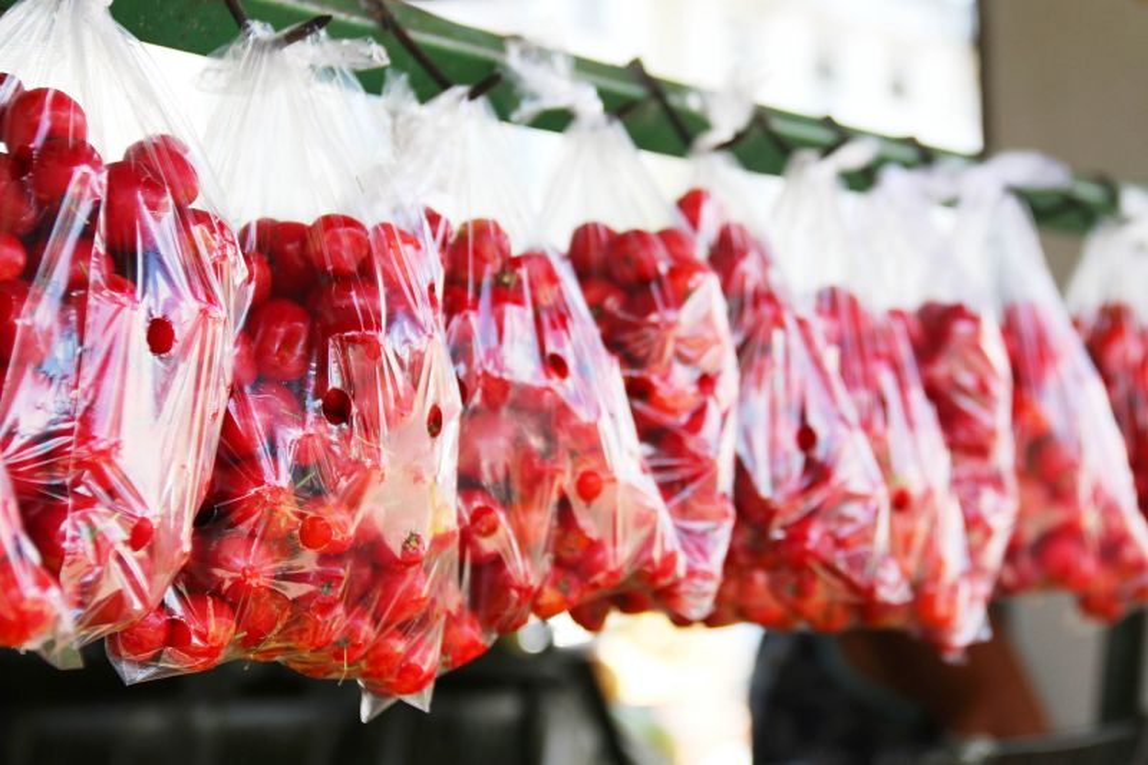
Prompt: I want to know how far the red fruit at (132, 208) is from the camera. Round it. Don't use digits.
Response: seventy-five centimetres

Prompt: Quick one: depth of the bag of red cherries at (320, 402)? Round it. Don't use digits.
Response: eighty centimetres

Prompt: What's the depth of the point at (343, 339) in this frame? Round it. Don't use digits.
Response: eighty-one centimetres

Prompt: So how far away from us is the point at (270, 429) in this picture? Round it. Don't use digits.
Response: seventy-nine centimetres

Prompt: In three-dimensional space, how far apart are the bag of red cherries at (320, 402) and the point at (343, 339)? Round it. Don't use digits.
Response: three centimetres

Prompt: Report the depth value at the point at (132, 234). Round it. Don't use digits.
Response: seventy-five centimetres

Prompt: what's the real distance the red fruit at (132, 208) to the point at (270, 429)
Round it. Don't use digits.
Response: ten centimetres

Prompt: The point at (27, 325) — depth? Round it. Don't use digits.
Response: seventy-two centimetres

